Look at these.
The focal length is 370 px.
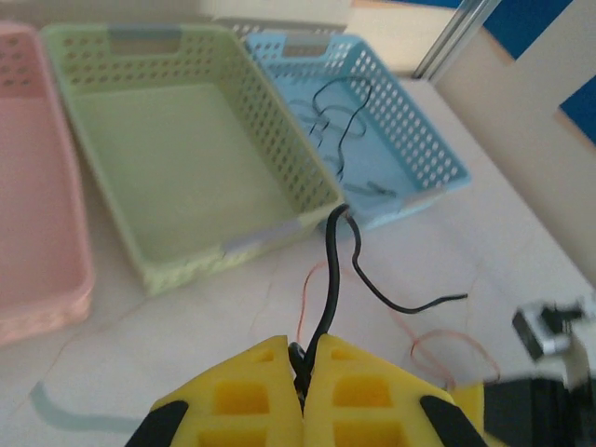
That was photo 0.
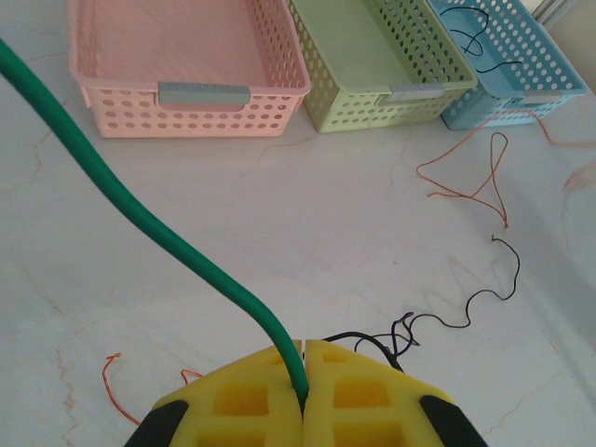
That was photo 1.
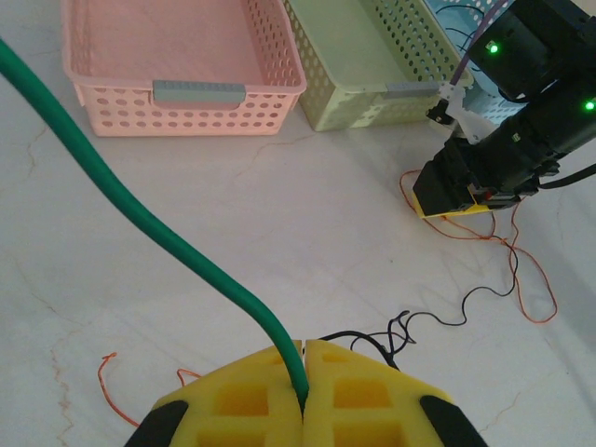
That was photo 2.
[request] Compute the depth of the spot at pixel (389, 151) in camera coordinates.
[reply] Roughly 47.1 centimetres from the viewpoint.
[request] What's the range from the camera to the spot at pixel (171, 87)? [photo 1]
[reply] Its depth is about 30.9 centimetres.
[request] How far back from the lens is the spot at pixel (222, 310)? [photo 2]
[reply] Estimated at 32.1 centimetres.
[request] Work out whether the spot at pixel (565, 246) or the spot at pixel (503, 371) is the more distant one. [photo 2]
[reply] the spot at pixel (565, 246)
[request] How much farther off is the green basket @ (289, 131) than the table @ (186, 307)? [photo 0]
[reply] Approximately 7.7 centimetres.
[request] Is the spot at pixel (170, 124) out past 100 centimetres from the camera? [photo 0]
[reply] No.
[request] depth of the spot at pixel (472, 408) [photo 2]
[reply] Approximately 35.1 centimetres.
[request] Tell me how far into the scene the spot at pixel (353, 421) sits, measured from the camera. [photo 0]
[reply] I'd say 5.9 centimetres.
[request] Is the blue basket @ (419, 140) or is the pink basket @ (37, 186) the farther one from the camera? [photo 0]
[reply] It would be the blue basket.
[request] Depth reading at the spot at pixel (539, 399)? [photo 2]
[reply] 37.6 centimetres from the camera.
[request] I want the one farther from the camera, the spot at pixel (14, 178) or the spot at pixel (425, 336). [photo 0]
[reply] The spot at pixel (425, 336) sits farther back.
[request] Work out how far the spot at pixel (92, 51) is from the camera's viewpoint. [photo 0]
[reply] It's about 39.6 centimetres away.
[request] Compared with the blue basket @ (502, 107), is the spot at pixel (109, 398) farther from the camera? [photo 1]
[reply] No.
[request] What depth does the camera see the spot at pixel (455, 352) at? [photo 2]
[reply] Around 37.2 centimetres.
